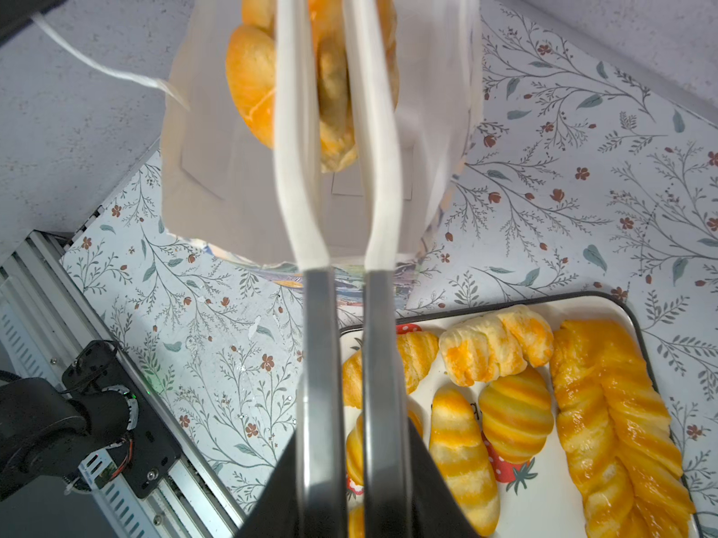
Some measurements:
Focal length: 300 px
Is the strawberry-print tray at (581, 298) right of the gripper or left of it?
right
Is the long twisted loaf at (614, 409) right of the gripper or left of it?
right
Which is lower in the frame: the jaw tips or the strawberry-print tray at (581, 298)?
the jaw tips
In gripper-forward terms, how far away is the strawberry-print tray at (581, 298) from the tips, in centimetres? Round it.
22
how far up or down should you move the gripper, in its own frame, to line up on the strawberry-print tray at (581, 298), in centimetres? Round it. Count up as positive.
-10
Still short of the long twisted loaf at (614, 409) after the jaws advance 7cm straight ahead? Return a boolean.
true
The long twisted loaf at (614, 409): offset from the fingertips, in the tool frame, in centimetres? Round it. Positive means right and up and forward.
[26, -17, 14]
